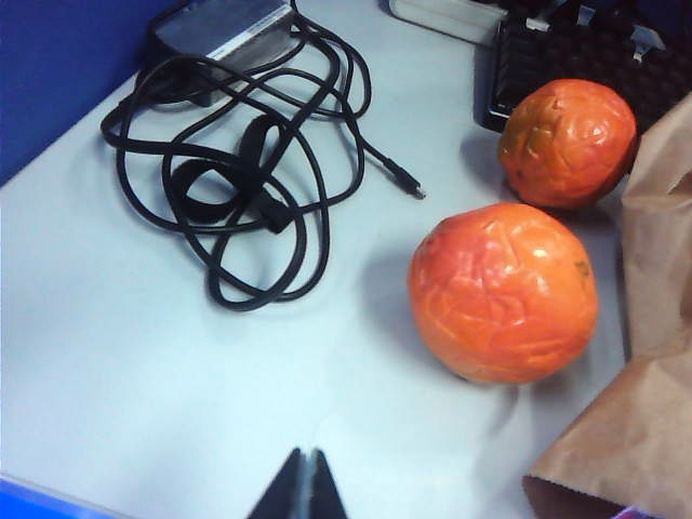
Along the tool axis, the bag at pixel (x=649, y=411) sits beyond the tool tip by 5.6 cm.
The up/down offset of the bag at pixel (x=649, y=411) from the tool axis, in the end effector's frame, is 4.5 cm down.
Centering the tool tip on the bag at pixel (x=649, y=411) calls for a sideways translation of 10.7 cm to the right.
